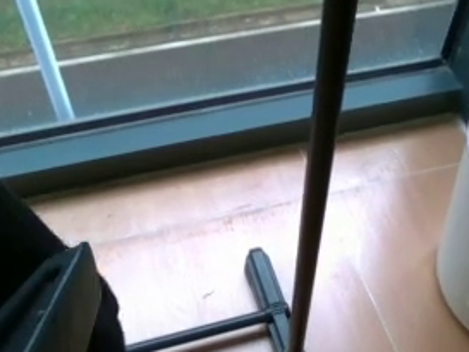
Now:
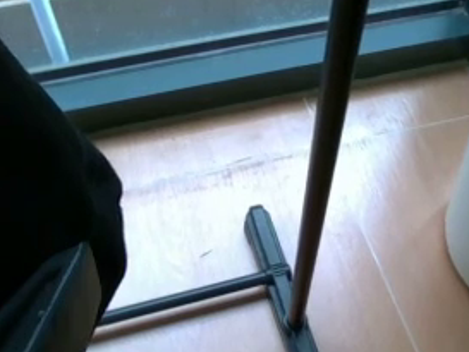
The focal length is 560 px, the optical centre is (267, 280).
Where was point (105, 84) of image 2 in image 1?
[113, 139]
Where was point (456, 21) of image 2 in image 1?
[440, 78]
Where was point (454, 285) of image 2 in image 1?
[447, 322]
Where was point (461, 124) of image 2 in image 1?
[449, 171]
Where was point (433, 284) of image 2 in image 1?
[427, 321]
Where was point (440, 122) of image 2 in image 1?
[430, 170]
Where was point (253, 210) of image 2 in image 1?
[253, 252]
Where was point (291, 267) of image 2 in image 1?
[289, 302]
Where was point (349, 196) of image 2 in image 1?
[344, 239]
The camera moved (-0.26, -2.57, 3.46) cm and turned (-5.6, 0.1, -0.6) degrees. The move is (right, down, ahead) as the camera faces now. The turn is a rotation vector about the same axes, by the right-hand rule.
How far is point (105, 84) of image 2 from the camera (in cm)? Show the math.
In image 1: (113, 139)
Lens distortion: small
Without the rotation = (113, 139) rotated by (5.6, -0.1, 0.6) degrees = (109, 77)
Parallax in y = 77 - 84 = -7 px, too small to triangulate
Depth ~ 96.0 cm
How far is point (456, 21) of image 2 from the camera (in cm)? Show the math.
In image 1: (440, 78)
Lens distortion: small
Without the rotation = (440, 78) rotated by (5.6, -0.1, 0.6) degrees = (449, 16)
Parallax in x = 449 - 456 = -7 px, too small to triangulate
Depth ~ 106.6 cm
